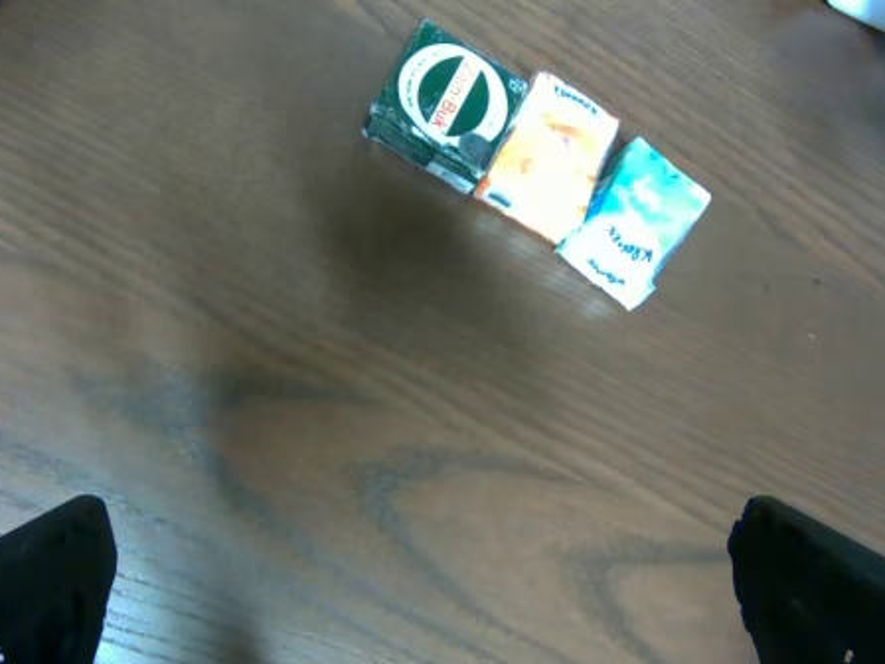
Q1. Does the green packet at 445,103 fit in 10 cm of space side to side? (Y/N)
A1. Y.

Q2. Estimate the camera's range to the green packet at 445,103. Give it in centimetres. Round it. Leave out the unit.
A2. 31

